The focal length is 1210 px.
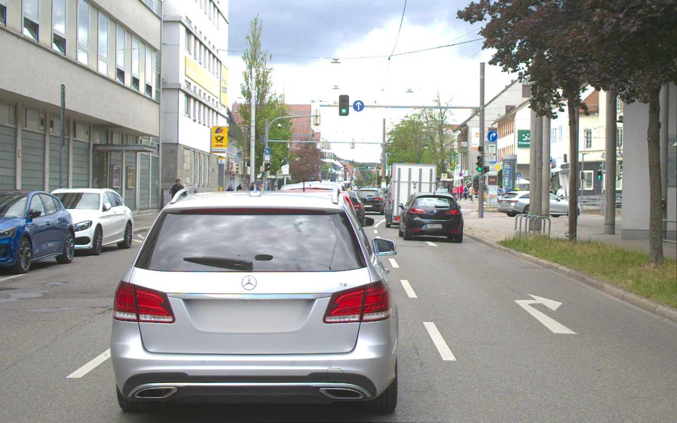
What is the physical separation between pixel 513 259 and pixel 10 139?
613 inches

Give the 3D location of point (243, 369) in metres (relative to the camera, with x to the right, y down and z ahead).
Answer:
(-0.53, 0.91, 6.84)

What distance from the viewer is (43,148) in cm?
3820

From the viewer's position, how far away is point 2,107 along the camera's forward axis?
3366 centimetres

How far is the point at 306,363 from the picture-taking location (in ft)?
22.8

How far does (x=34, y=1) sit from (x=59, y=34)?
9.54 feet

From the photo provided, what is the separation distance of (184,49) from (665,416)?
57.1 m

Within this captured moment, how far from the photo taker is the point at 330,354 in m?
6.96

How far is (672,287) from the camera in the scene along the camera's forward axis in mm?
16938

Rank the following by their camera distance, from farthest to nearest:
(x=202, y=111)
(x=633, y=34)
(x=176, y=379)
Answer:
(x=202, y=111), (x=633, y=34), (x=176, y=379)

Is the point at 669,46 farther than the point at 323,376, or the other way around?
the point at 669,46

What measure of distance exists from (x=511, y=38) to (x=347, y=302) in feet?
80.1

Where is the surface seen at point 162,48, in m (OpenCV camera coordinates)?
(-7.97, -7.23, 55.20)

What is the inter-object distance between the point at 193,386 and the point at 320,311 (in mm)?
843

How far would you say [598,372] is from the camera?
10.4 metres

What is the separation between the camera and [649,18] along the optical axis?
65.4 feet

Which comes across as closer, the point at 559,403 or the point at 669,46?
the point at 559,403

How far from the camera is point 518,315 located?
14.8 m

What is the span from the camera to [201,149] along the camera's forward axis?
6837cm

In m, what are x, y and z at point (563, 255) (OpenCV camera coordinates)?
(4.79, 1.01, 25.46)

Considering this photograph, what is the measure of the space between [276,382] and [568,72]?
70.8ft

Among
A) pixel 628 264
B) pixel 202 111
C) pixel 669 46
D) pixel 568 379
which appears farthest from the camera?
pixel 202 111

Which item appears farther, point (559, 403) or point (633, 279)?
point (633, 279)
